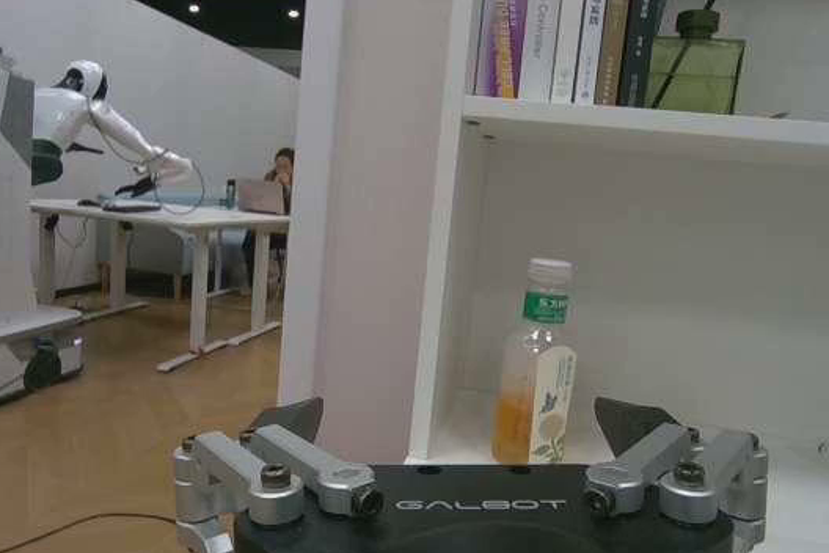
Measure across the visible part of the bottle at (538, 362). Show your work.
Real span: about 6.6 cm
Edges: (504, 358), (574, 368)
Span in the image = sqrt((574 - 504)^2 + (368 - 358)^2) = 71 px
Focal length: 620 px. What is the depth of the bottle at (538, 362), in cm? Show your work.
Distance = focal length * real span / span in the image = 620 * 6.6 / 71 = 57.6 cm
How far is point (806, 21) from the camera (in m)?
0.701
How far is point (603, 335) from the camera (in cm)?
78.4
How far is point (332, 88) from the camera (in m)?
0.821
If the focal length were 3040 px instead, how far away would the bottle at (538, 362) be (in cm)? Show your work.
Distance = focal length * real span / span in the image = 3040 * 6.6 / 71 = 282.6 cm
